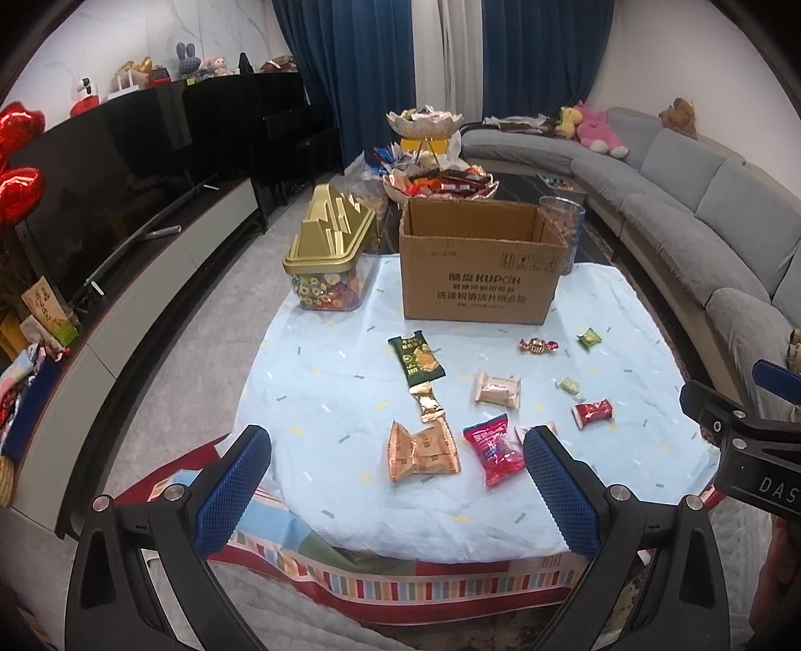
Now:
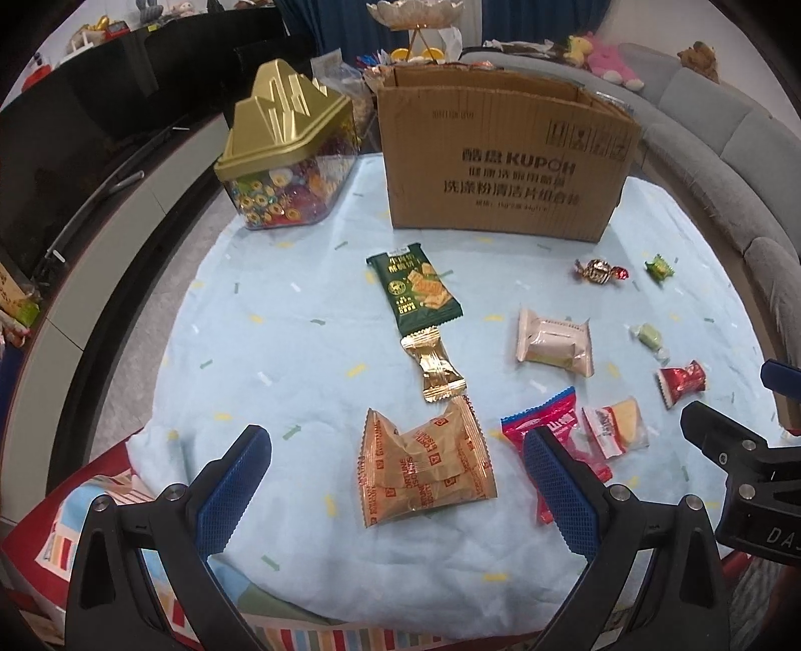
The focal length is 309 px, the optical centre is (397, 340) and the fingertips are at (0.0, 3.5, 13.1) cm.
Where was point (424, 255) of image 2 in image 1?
[424, 338]
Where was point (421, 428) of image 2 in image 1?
[420, 432]
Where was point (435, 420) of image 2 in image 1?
[428, 428]
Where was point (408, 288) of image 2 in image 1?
[414, 359]
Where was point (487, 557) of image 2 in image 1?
[457, 506]
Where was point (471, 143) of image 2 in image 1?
[454, 270]
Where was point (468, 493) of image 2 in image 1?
[445, 467]
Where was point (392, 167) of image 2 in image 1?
[406, 283]
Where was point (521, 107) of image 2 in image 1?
[484, 248]
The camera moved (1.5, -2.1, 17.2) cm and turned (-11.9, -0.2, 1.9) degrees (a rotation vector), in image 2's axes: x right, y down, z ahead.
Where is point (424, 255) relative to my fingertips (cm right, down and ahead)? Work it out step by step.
In image 1: (424, 338)
Lens distortion: too large to triangulate
Estimated depth ≈ 26.6 cm
Right of the camera ≈ 2.5 cm
Down from the camera ≈ -7.6 cm
From the fingertips = (right, down, depth) − fingertips = (2.5, -7.6, 26.6) − (0.0, 3.5, 13.1) = (2.5, -11.1, 13.5) cm
If I closed now, would that point be between the fingertips? no
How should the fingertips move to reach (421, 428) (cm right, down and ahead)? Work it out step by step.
In image 1: (420, 432)
Lens distortion: small
Corrected for the turn = (420, 432) rotated by (11.9, 0.2, -1.9) degrees = (422, 365)
Shift in y = 365 − 428 = -63 px
Pixels from centre = 365 − 340 = 25 px
Depth = (focal length × move down − pixels from centre × move ahead) / shift = (309 × (-2.1) − 25 × 17.2) / (-63) = (-648.9 − 430) / (-63) = -1078.9 / (-63) = 17.1 cm
Right of the camera = (x − centre x) × depth / focal length = (421 − 397) × 17.1 / 309 = 1.3 cm
Down from the camera = (y − centre y) × depth / focal length = (428 − 340) × 17.1 / 309 = 4.9 cm
From the fingertips = (right, down, depth) − fingertips = (1.3, 4.9, 17.1) − (0.0, 3.5, 13.1) = (1.3, 1.4, 4.0) cm
If I closed now, would that point be between the fingertips? no
